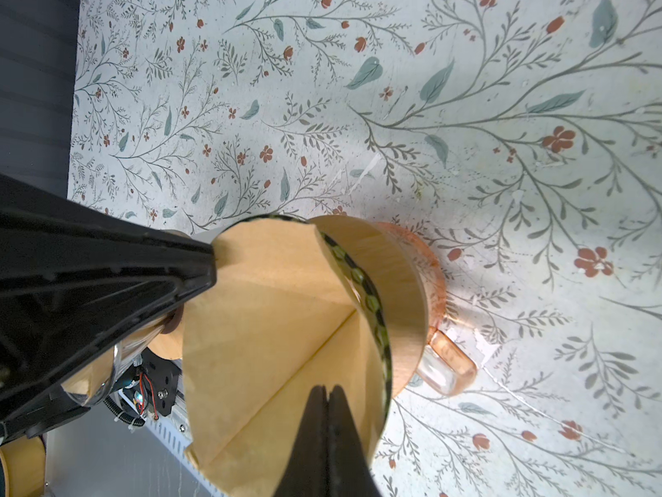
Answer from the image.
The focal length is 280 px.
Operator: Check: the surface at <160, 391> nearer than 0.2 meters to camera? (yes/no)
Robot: no
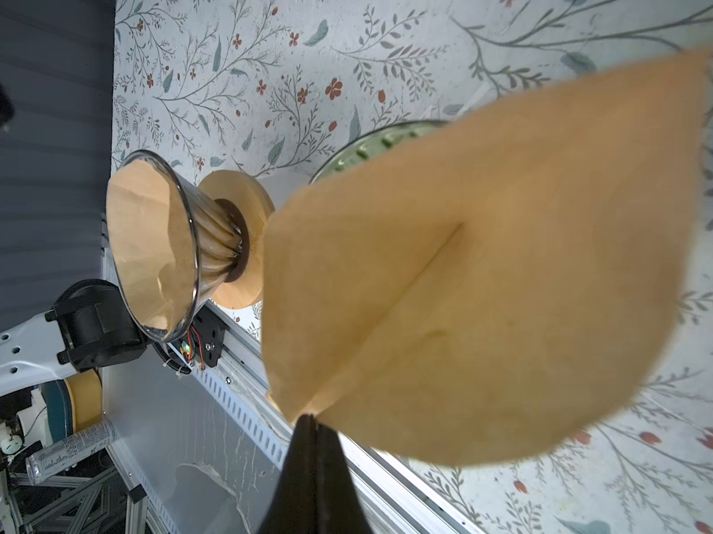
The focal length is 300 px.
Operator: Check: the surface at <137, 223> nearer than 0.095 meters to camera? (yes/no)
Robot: no
